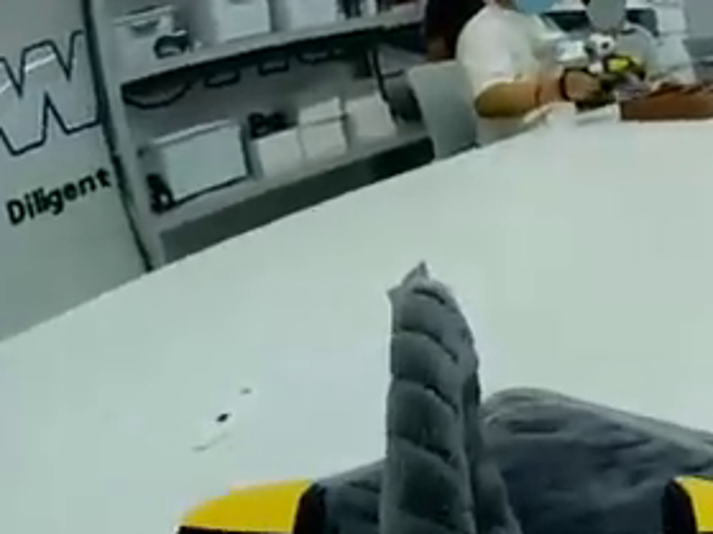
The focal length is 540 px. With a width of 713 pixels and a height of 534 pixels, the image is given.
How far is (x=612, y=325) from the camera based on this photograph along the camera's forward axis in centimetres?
34.5

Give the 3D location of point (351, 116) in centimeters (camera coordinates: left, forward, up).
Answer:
(4.2, 257.8, 72.8)

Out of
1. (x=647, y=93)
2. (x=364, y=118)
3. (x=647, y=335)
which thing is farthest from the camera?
(x=364, y=118)

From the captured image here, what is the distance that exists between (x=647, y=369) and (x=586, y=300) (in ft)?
0.37

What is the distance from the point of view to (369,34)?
9.596 feet

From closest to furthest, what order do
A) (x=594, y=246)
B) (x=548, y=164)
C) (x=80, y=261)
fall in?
(x=594, y=246) → (x=548, y=164) → (x=80, y=261)

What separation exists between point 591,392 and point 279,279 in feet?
1.47

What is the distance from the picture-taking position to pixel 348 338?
0.45 m

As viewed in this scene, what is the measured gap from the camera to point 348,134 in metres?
2.60

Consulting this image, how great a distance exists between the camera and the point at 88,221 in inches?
90.50

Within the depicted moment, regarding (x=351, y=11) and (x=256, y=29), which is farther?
(x=351, y=11)

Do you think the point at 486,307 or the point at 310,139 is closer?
the point at 486,307

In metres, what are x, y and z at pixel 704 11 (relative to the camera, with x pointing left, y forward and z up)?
(-3.525, 4.382, 2.752)

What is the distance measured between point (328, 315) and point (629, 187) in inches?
16.82

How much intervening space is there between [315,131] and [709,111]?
1.82m

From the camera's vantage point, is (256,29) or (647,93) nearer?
(647,93)

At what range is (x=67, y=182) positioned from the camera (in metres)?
2.22

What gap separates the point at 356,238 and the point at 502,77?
96.4 cm

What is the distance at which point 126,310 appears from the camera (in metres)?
0.74

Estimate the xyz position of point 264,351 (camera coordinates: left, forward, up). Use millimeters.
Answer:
(83, 475, -74)

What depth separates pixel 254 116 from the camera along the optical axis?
2670 mm

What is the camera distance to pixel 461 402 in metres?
0.15

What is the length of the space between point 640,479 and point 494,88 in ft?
4.56
